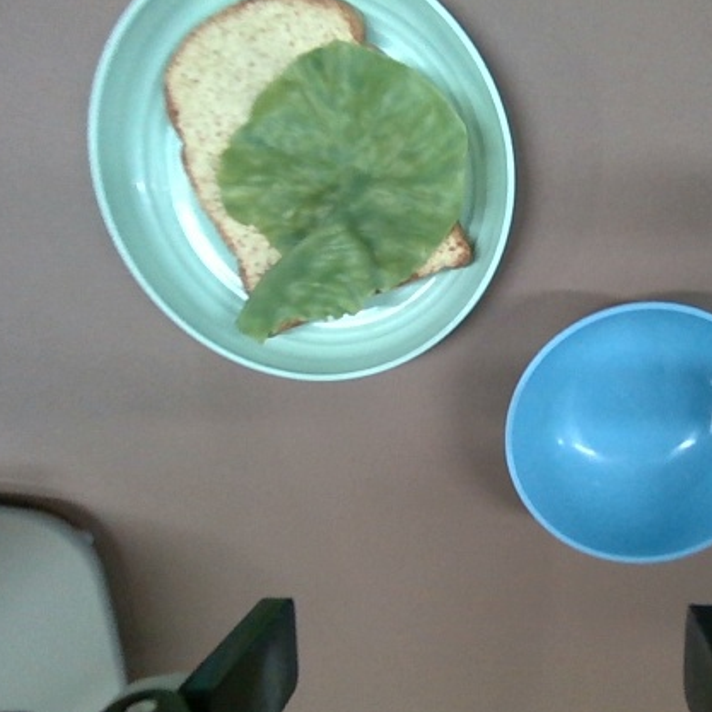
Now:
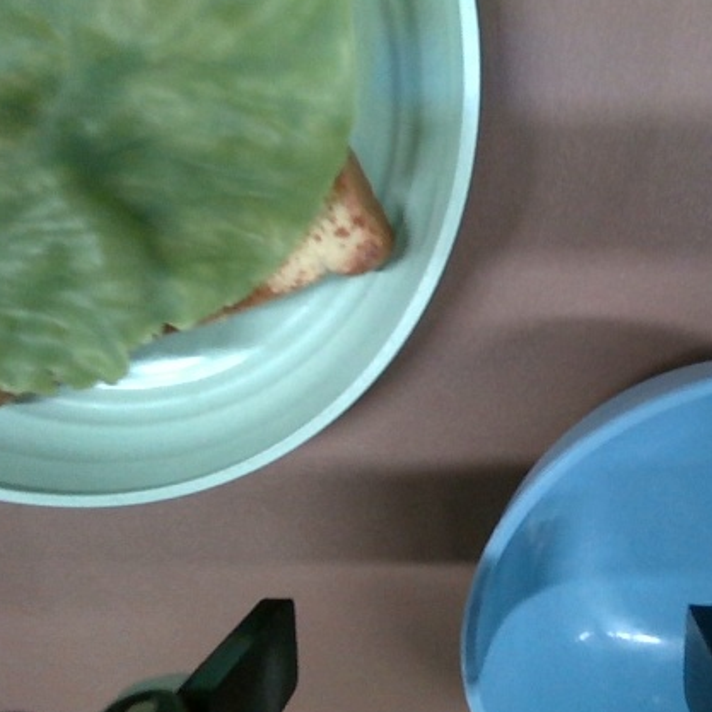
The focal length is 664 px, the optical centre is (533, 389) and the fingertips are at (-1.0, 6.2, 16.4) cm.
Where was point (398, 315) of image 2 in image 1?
[475, 286]
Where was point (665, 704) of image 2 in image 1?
[600, 486]
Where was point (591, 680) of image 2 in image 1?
[565, 474]
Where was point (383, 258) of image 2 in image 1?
[469, 260]
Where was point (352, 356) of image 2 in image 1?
[451, 307]
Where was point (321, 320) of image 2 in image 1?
[436, 290]
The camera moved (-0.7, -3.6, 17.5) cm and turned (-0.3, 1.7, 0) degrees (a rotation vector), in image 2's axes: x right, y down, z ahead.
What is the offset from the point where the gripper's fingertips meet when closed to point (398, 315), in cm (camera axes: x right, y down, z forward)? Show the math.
In image 1: (475, 286)
Lens distortion: small
Without the rotation = (475, 286) rotated by (0.3, -1.7, 0) degrees = (455, 282)
Parallax in x = 455 - 398 = 57 px
Pixels from centre = 455 - 533 = -78 px
Depth = (focal length * move right - pixels from centre * move ahead) / parallax = (664 * (-0.7) - (-78) * 17.5) / 57 = (-464.8 - (-1365)) / 57 = 900.2 / 57 = 15.8 cm
Right of the camera = (x - centre x) * depth / focal length = (398 - 533) * 15.8 / 664 = -3.2 cm
Down from the camera = (y - centre y) * depth / focal length = (315 - 389) * 15.8 / 664 = -1.8 cm
Offset = (right, down, depth) - fingertips = (-3.2, -1.8, 15.8) - (-1.0, 6.2, 16.4) = (-2.2, -8.0, -0.6) cm
Would closing now pinch that exact spot? no
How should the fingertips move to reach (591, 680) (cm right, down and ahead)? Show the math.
In image 1: (565, 474)
Lens distortion: small
Without the rotation = (565, 474) rotated by (0.3, -1.7, 0) degrees = (545, 470)
Parallax in y = 470 - 680 = -210 px
Pixels from centre = 470 - 389 = 81 px
Depth = (focal length * move down - pixels from centre * move ahead) / parallax = (664 * (-3.6) - 81 * 17.5) / (-210) = (-2390.4 - 1417.5) / (-210) = -3807.9 / (-210) = 18.1 cm
Right of the camera = (x - centre x) * depth / focal length = (591 - 533) * 18.1 / 664 = 1.6 cm
Down from the camera = (y - centre y) * depth / focal length = (680 - 389) * 18.1 / 664 = 7.9 cm
Offset = (right, down, depth) - fingertips = (1.6, 7.9, 18.1) - (-1.0, 6.2, 16.4) = (2.6, 1.7, 1.7) cm
Would closing now pinch that exact spot? no
